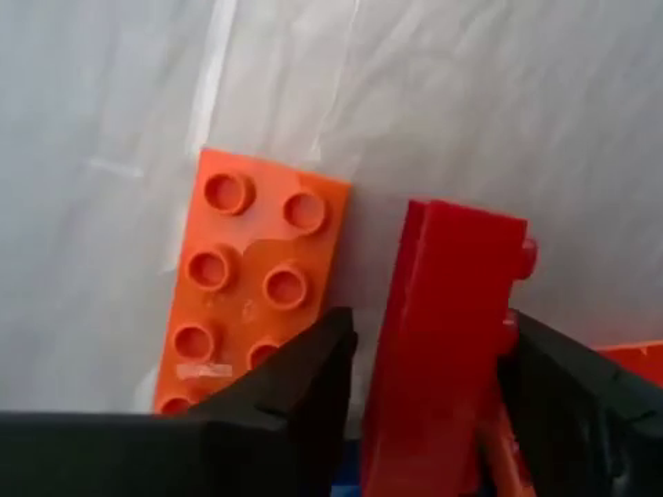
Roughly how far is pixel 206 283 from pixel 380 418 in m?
0.05

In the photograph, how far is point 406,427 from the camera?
86mm

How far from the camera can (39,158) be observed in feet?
0.38

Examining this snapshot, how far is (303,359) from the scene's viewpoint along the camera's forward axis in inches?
3.07

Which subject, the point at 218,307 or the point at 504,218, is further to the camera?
the point at 218,307

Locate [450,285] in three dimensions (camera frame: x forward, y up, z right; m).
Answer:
(0.081, -0.007, 0.022)

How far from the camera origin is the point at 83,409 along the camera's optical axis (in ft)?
0.41

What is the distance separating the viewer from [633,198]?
10.8 cm

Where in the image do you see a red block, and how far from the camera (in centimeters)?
(441, 318), 8.3 centimeters

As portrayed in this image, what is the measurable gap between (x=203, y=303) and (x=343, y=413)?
39 mm

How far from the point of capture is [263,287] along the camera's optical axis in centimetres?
9.8

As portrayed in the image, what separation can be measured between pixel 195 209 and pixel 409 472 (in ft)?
0.23

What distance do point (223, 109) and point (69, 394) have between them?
0.09 metres

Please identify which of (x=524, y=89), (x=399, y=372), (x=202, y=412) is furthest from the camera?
(x=524, y=89)

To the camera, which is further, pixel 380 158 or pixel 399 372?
pixel 380 158

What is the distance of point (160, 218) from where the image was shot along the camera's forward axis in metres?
0.12

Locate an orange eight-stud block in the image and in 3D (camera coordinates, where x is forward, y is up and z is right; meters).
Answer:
(247, 282), at (0.100, -0.007, -0.018)

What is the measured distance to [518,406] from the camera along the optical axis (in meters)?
0.08

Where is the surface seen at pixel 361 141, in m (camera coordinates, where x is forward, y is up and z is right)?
(0.111, 0.026, 0.008)
